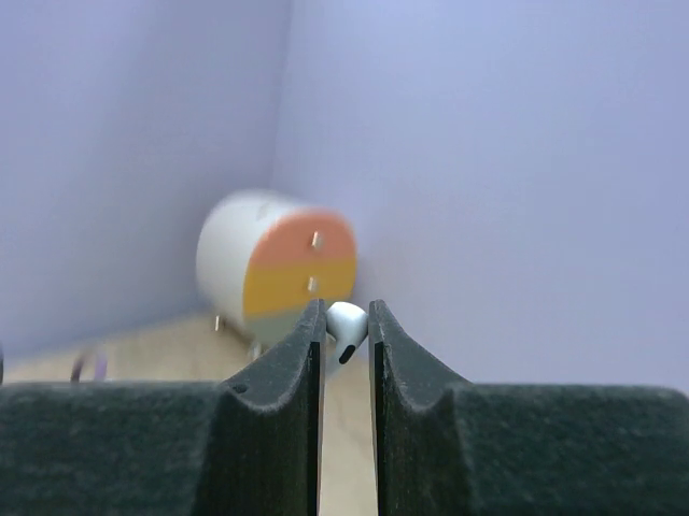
Depth to the spot at (455, 143), please. (in cm) Number only.
63.4
Find the depth of the spot at (195, 393). (in cm) Number only.
3.6
Let me know whether the spot at (41, 457) is farther from the camera than 1 centimeter. True or false?
True.
Can you estimate how far the spot at (455, 143) is from the spot at (55, 316), in cm? Number only.
67.6
The spot at (55, 316) — depth, in cm? Number only.
65.7
Quick one: depth of the spot at (158, 294), in cm? Number only.
78.2
